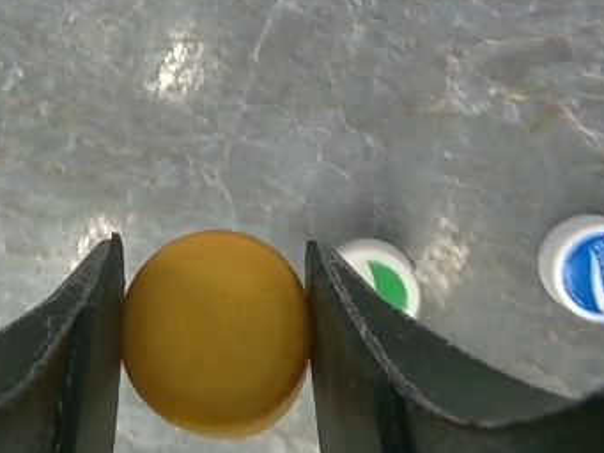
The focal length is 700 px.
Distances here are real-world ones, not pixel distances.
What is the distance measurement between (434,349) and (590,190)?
0.153 meters

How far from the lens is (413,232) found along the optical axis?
0.233m

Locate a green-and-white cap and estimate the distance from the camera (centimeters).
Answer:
[381,273], 22.4 centimeters

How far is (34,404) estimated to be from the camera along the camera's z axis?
7.0 cm

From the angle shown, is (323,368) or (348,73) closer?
(323,368)

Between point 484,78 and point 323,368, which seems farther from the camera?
point 484,78

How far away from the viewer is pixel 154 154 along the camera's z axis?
0.237 metres

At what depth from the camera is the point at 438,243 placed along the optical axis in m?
0.233

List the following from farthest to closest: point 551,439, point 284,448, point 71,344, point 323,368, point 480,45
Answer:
point 284,448
point 480,45
point 323,368
point 71,344
point 551,439

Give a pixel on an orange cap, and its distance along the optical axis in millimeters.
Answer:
(216, 356), 129 millimeters

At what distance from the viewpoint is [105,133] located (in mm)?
238

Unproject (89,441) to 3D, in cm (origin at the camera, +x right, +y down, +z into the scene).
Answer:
(-2.8, 2.8, 9.2)

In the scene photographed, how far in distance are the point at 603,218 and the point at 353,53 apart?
92mm

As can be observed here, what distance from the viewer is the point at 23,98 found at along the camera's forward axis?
23.9 cm

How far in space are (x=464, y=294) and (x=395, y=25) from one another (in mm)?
90

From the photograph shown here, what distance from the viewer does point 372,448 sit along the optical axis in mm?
78

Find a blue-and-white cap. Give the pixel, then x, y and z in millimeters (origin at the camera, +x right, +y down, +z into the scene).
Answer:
(599, 268), at (87, 12, 215)

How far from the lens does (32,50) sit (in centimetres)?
23.6

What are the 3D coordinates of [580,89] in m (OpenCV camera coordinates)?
(0.086, -0.043, 0.222)
